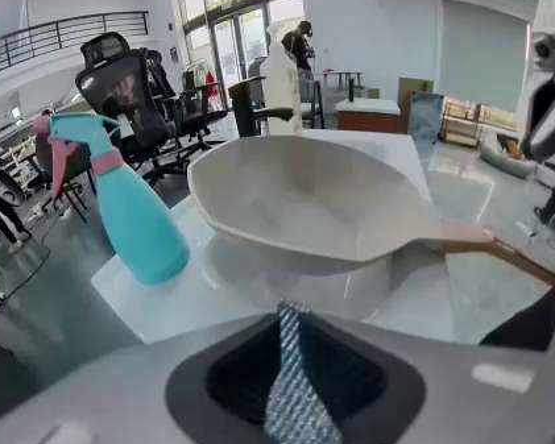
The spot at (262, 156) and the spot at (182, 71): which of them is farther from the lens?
spot at (182, 71)

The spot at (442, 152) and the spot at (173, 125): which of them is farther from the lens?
spot at (442, 152)

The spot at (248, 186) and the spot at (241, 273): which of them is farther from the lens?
spot at (248, 186)

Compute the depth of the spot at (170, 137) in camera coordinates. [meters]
1.36

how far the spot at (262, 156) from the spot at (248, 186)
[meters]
0.07

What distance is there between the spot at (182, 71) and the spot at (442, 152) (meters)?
6.13

